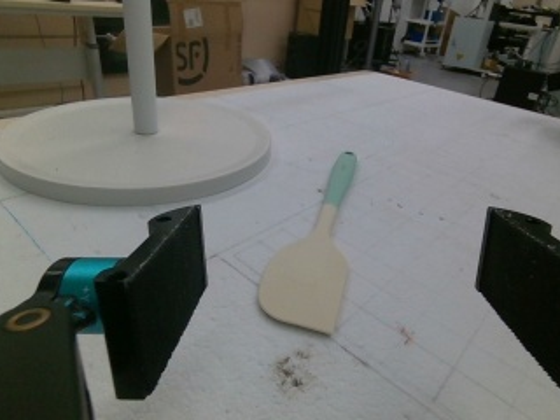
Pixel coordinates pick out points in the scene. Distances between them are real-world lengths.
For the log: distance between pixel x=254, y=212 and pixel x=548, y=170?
approximately 31.7cm
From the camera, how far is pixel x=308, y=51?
approximately 324.3cm
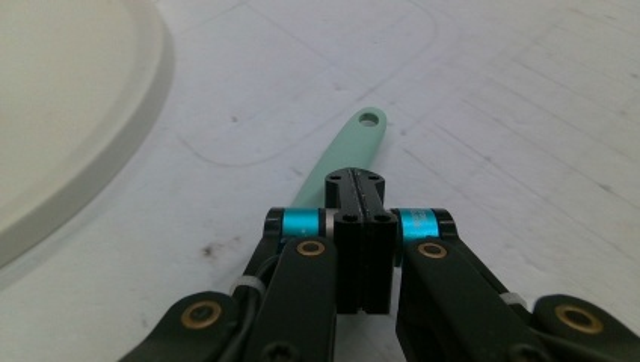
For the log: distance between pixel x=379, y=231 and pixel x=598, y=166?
approximately 10.0cm
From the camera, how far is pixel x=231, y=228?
approximately 10.8cm
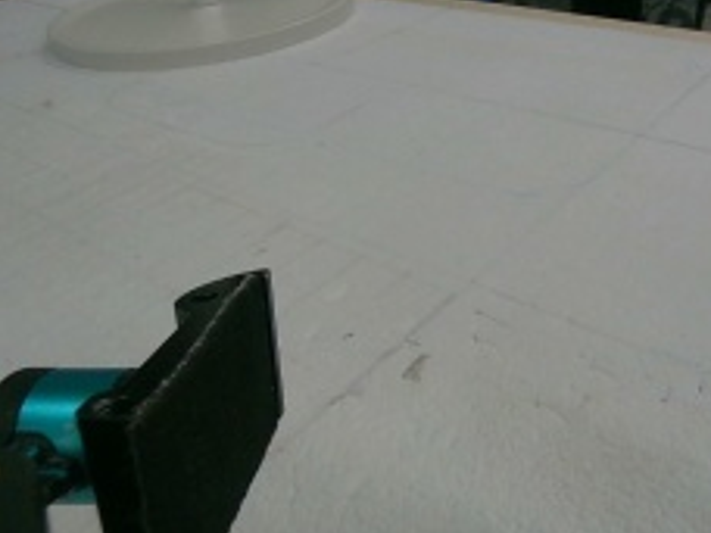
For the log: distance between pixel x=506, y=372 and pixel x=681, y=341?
approximately 4.8cm
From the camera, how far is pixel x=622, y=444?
approximately 14.4cm
